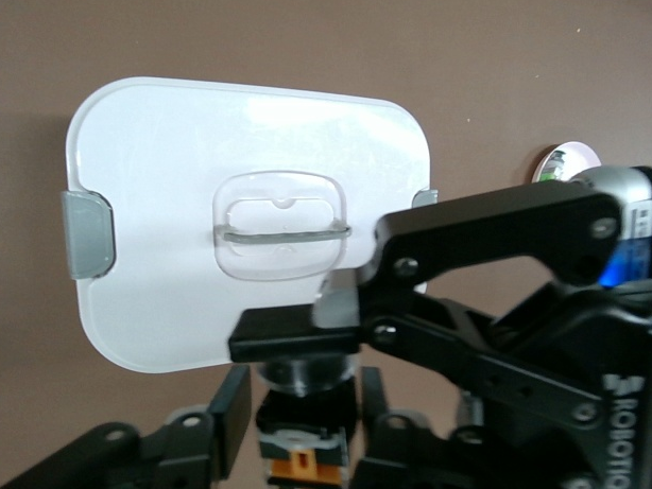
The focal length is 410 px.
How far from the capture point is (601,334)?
0.113 meters

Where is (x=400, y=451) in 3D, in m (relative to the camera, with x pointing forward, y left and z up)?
(0.102, -0.019, -0.052)

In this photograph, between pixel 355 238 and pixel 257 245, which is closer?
pixel 257 245

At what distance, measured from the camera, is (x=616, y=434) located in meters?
0.115

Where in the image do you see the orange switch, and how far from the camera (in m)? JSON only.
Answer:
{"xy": [304, 455], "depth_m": 0.125}

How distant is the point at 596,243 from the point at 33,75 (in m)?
0.494

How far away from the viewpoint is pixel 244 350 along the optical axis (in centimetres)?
11.6

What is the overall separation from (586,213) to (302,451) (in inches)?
4.13

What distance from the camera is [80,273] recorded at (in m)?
0.302

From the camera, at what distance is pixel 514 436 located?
116mm

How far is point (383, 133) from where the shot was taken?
1.302ft

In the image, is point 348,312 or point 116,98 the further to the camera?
point 116,98

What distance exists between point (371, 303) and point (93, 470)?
0.080 meters

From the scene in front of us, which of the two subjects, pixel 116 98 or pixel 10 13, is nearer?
pixel 116 98

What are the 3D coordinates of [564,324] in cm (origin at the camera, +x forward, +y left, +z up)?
(11.5, -6.7, -2.2)

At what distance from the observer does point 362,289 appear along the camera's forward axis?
0.115 meters

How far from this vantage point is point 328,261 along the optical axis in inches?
15.19

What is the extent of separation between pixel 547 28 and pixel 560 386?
75.4 centimetres
